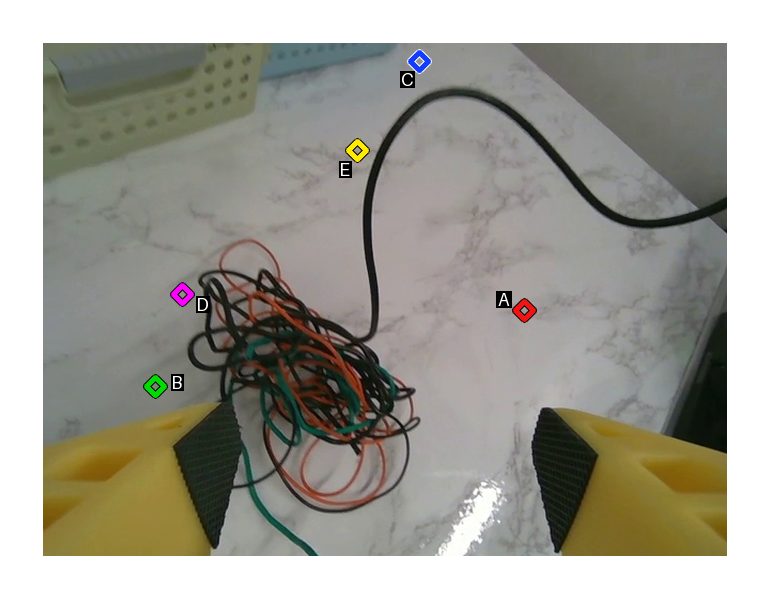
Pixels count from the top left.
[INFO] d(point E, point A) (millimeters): 200
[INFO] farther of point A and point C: point C
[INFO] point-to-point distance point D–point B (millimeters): 58
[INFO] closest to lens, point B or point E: point B
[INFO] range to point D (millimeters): 256
